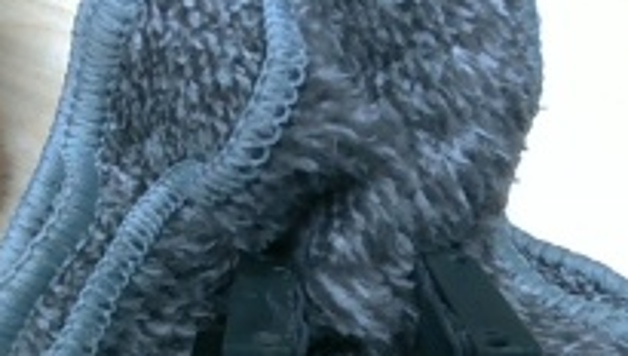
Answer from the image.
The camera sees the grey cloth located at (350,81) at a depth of 10cm.
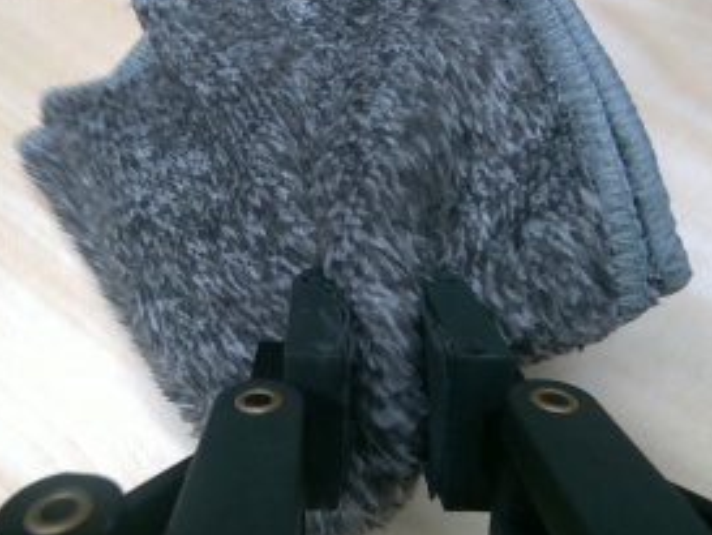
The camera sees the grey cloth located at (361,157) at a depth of 10cm.
